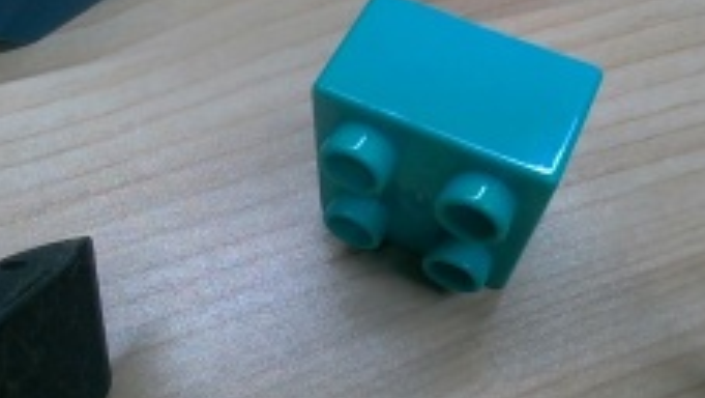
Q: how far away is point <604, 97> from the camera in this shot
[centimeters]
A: 12.3 centimeters
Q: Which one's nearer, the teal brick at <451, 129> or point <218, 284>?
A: the teal brick at <451, 129>
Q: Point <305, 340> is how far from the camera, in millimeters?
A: 100 millimeters
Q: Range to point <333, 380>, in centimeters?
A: 9.7 centimeters
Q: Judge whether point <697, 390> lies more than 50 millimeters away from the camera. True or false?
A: true
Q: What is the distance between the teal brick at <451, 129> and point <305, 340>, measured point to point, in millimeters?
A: 40 millimeters
